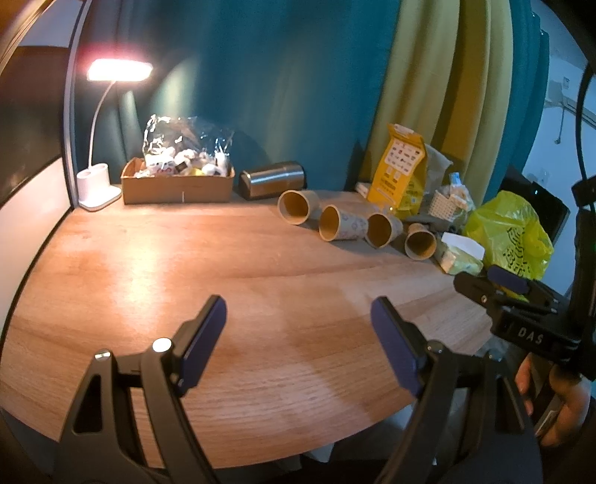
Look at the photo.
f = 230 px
Q1. Depth ordering question: the point at (342,138) in front of the point at (115,318) relative to the camera?
A1. No.

Q2. Give me the range from the camera to the point at (346,383).
A2. Around 222 millimeters.

Q3. How far back from the lens is the point at (164,215)?
A3. Around 406 millimeters.

